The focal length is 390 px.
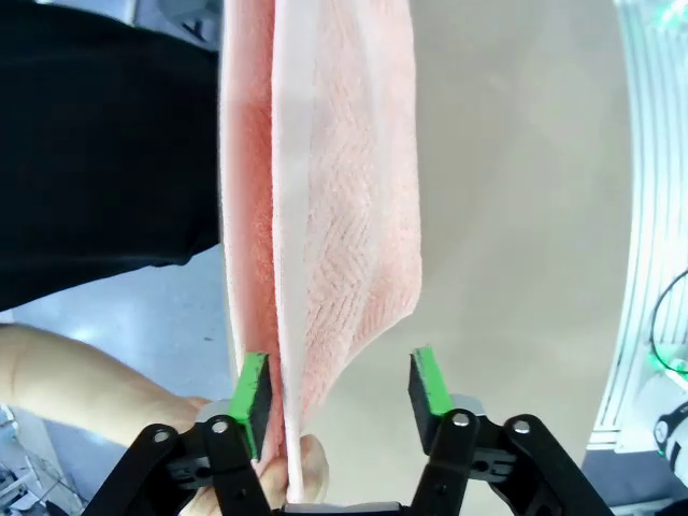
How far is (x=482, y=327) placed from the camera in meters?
0.505

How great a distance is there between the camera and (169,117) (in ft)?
1.586

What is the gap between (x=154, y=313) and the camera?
1.786m

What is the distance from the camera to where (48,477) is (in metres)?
2.654

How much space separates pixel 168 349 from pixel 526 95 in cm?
188.5

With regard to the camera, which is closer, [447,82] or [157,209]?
[447,82]

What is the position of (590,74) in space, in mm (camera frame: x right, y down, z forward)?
(329, -252, 401)

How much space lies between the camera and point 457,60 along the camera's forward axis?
0.448m

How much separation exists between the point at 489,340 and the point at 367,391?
0.650 feet

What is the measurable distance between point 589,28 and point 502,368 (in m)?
0.496

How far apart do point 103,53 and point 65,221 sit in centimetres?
20.9

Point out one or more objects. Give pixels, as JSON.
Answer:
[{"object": "towel", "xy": [323, 215]}]

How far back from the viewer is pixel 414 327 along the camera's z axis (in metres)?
0.531

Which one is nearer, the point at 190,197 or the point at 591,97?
the point at 591,97

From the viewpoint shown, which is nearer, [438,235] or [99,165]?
[99,165]

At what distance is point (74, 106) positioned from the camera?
0.342 m

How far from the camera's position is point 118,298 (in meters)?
1.845

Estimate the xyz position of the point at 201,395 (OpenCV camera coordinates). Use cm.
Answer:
(-71.2, 65.6, 180.0)
